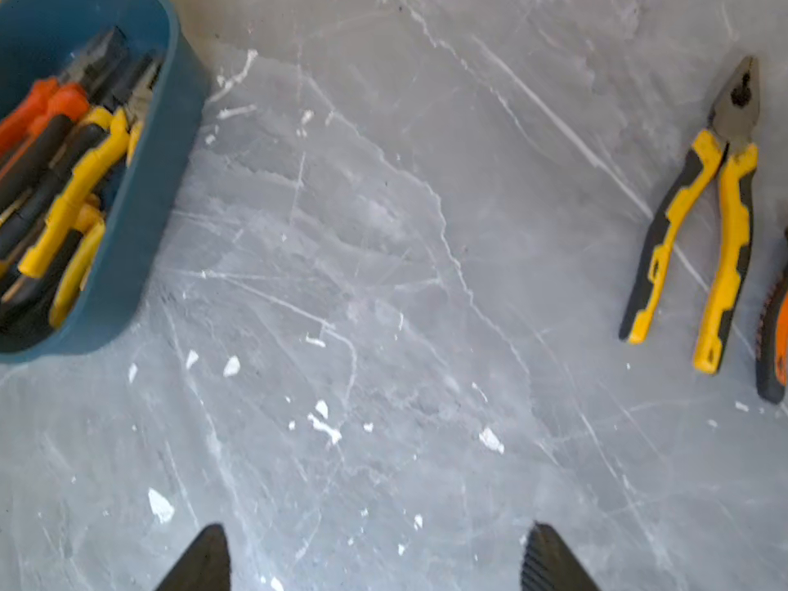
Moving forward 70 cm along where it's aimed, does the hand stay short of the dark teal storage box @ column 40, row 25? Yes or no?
No.
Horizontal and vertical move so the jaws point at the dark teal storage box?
Left: 23.7 cm; up: 4.0 cm.
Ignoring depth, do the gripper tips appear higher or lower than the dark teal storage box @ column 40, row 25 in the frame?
Lower.
